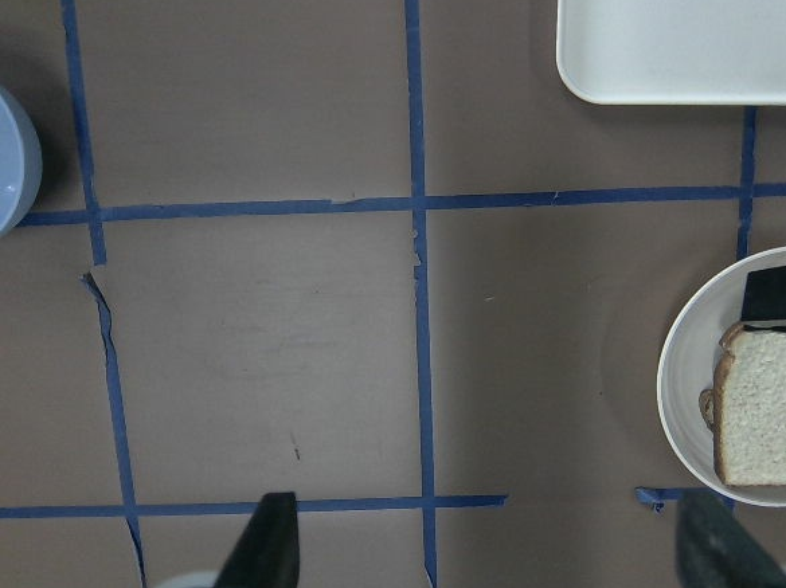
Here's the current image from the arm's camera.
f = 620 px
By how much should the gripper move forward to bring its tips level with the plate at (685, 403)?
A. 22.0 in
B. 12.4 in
B. 12.4 in
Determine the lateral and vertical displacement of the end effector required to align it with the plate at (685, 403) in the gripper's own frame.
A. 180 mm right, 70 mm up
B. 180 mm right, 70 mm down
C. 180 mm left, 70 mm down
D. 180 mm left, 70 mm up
B. 180 mm right, 70 mm down
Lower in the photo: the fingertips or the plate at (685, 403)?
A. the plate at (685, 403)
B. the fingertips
B. the fingertips
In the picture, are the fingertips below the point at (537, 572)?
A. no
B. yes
A. no
